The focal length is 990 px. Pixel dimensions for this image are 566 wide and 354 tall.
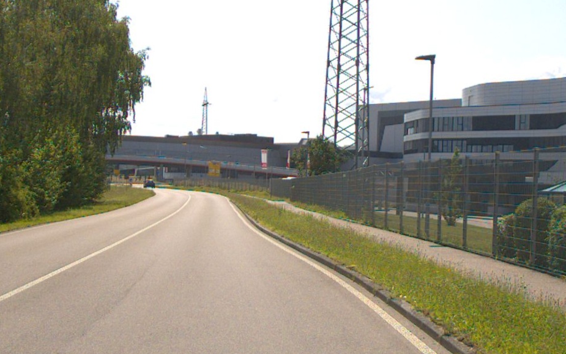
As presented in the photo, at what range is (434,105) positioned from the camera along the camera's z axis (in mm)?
27875

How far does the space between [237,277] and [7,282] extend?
3611 millimetres

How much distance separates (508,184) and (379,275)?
19.9ft

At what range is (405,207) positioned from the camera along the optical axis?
30.3 meters

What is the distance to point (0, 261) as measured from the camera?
1905 cm

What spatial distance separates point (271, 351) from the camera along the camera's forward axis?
9.04 meters

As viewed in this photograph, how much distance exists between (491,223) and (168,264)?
7.05m

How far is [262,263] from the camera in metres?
19.0

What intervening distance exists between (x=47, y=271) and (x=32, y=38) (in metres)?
24.1

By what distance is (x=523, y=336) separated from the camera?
28.9ft

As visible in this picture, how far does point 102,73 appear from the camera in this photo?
185 feet

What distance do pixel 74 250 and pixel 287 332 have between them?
12885mm

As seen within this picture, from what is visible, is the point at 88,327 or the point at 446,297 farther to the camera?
the point at 446,297

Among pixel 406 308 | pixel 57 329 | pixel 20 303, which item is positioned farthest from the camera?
pixel 20 303

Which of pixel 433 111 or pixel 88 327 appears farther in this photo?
pixel 433 111

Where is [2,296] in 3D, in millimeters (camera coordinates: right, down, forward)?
(-3795, 1540, 13323)

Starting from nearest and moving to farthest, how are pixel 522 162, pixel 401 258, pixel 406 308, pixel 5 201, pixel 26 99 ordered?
1. pixel 406 308
2. pixel 401 258
3. pixel 522 162
4. pixel 5 201
5. pixel 26 99

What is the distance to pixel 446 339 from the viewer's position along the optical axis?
9.44 metres

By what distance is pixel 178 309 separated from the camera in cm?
1221

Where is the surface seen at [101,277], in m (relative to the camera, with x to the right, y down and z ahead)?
(-2.95, 1.56, 16.03)

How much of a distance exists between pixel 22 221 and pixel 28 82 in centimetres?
855

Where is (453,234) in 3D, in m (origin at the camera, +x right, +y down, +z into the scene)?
(4.18, 1.34, 24.26)

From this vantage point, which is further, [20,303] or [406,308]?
[20,303]
